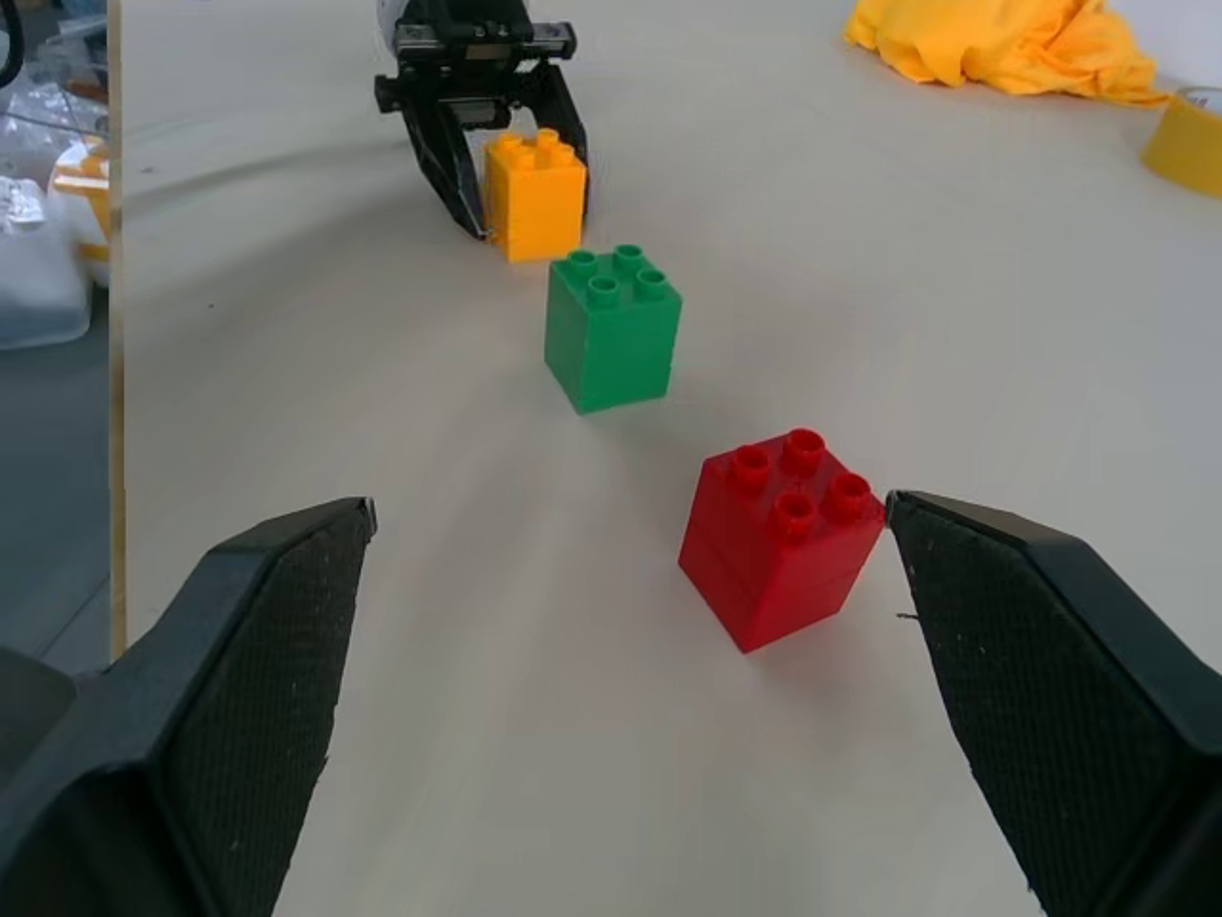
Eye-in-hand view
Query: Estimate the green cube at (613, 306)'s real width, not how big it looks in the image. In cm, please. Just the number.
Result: 4.1
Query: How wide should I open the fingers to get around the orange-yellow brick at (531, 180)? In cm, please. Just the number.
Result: 3.8
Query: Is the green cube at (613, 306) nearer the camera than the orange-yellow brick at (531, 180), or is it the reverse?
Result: green cube
